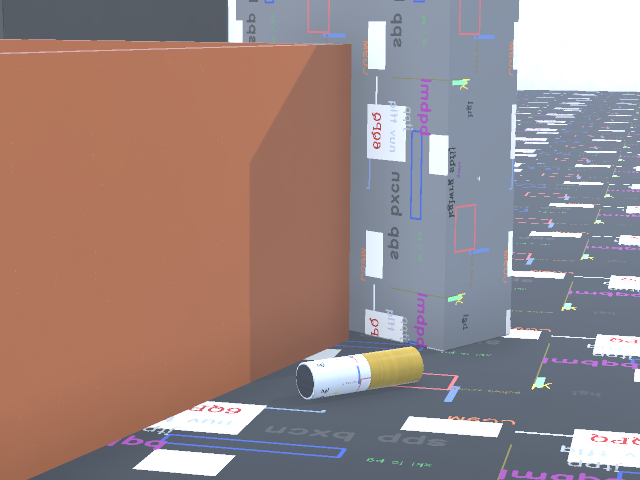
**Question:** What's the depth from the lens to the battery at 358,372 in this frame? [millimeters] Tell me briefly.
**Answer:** It's about 676 mm away.

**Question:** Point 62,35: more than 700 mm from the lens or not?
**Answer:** Yes

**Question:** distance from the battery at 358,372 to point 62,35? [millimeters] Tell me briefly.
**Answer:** Best guess: 599 mm.

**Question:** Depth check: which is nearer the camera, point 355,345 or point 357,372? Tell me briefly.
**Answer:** It looks like point 357,372 is nearer.

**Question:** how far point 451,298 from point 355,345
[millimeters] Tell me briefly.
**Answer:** Close to 62 mm.

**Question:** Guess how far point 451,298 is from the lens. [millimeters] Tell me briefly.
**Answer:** 768 mm.

